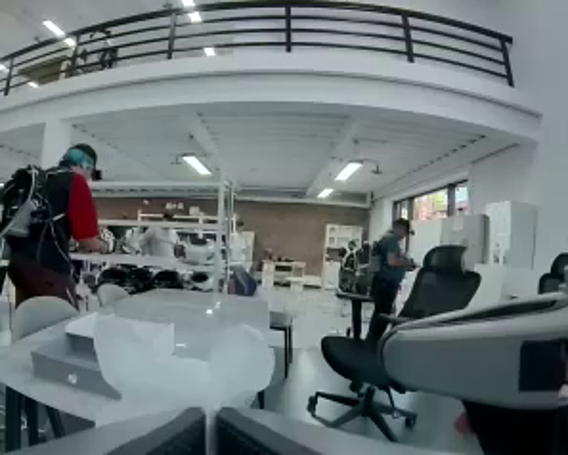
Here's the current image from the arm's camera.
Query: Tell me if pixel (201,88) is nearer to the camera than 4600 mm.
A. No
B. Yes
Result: B. Yes
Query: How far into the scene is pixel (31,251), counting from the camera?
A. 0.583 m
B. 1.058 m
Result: B. 1.058 m
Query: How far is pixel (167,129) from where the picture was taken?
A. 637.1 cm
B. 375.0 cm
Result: B. 375.0 cm
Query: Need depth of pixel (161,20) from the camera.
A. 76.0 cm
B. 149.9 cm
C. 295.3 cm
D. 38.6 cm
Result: C. 295.3 cm
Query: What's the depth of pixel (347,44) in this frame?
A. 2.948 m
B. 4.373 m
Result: A. 2.948 m
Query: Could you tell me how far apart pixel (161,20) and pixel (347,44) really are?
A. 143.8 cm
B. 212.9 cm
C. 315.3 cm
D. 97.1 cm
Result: B. 212.9 cm
